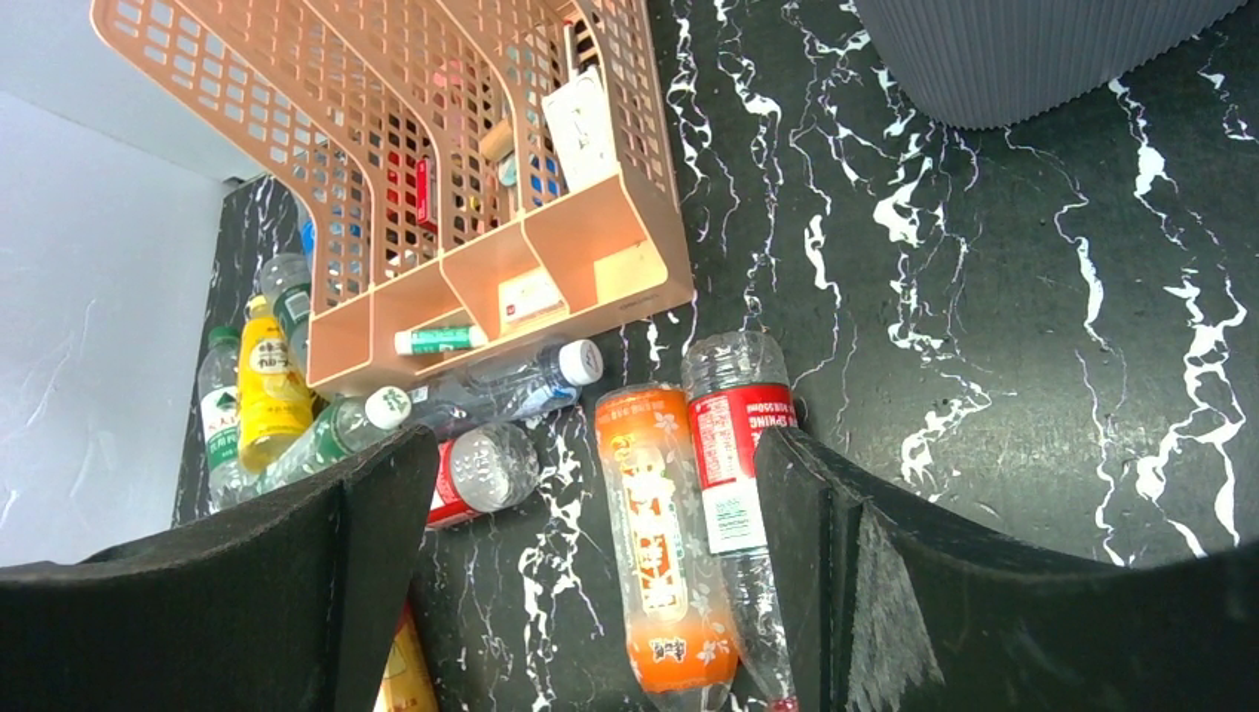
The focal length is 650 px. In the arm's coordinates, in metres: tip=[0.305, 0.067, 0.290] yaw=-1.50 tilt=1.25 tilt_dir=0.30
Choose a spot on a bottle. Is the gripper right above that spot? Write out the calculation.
Bottle: pixel (679, 638)
Going straight down, the gripper lands at: (874, 508)
Offset right in the picture ≈ -0.096 m
Offset up in the picture ≈ -0.067 m
Picture right, in the arm's axes = (cos(yaw), sin(yaw)) = (cos(-1.50), sin(-1.50)) = (0.071, -0.997)
Picture up, in the arm's axes = (-sin(yaw), cos(yaw)) = (0.997, 0.071)
Move = offset right × picture right + offset up × picture up = -0.096 × (0.071, -0.997) + (-0.067) × (0.997, 0.071) = (-0.074, 0.091) m
Target = tip + move = (0.305, 0.067) + (-0.074, 0.091) = (0.231, 0.158) m
Distance to move = √((-0.074)² + 0.091²) = 0.117 m
Lined up (within 0.02 m)? 0.117 ≥ 0.02, so no
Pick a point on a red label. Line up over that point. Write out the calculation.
Red label: pixel (732, 414)
Going straight down, the gripper lands at: (874, 508)
Offset right in the picture ≈ -0.057 m
Offset up in the picture ≈ 0.051 m
Picture right, in the arm's axes = (cos(yaw), sin(yaw)) = (cos(-1.50), sin(-1.50)) = (0.071, -0.997)
Picture up, in the arm's axes = (-sin(yaw), cos(yaw)) = (0.997, 0.071)
Move = offset right × picture right + offset up × picture up = -0.057 × (0.071, -0.997) + 0.051 × (0.997, 0.071) = (0.047, 0.060) m
Target = tip + move = (0.305, 0.067) + (0.047, 0.060) = (0.352, 0.127) m
Distance to move = √(0.047² + 0.060²) = 0.076 m
Lined up before the move (within 0.02 m)? 0.076 ≥ 0.02, so no
